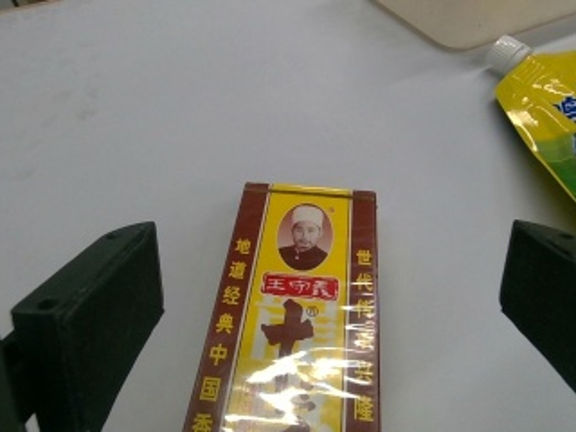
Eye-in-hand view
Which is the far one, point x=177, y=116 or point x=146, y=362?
point x=177, y=116
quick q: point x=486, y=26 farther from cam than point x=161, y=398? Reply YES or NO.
YES
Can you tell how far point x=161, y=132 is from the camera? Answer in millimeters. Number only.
236
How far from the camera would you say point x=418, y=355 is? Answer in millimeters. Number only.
151
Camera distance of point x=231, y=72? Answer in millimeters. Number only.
274
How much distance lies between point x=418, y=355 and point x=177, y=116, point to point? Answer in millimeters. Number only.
193
